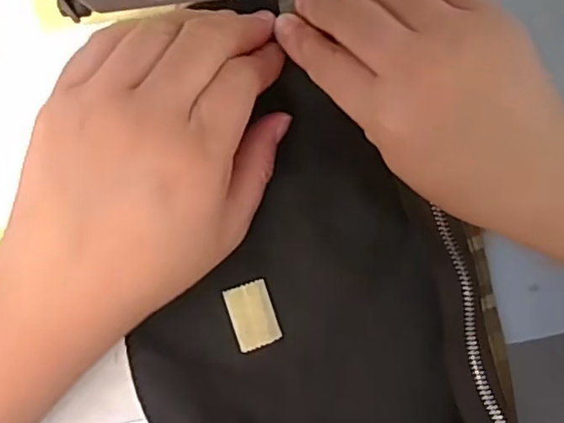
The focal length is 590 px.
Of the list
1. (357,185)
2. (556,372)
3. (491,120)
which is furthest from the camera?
(556,372)

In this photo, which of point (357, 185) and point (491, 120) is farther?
point (357, 185)

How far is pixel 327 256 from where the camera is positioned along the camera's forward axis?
0.263m

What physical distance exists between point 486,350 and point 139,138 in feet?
0.571

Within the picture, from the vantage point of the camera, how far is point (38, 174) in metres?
0.227

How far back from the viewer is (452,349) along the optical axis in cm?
25.7

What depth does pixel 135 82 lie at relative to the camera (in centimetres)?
21.9

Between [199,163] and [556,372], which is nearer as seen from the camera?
[199,163]

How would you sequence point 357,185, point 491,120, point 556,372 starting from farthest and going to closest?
point 556,372
point 357,185
point 491,120

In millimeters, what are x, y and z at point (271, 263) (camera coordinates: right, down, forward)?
(-3, 23, 264)

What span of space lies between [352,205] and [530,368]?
0.808ft

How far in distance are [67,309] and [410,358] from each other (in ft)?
0.457

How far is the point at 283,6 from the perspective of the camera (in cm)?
26.8

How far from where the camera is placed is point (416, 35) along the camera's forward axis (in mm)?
207

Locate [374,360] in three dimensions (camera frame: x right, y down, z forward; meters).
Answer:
(0.042, 0.068, 0.261)

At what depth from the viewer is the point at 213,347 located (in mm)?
262

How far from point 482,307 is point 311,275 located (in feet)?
0.269

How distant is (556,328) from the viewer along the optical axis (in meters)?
0.262

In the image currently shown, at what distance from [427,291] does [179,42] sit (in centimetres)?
14.3

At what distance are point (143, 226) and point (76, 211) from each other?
0.022 m

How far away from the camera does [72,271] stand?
0.221 m

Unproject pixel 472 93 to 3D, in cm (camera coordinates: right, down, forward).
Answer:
(6.8, -4.2, 20.1)

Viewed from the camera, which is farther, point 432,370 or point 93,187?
point 432,370
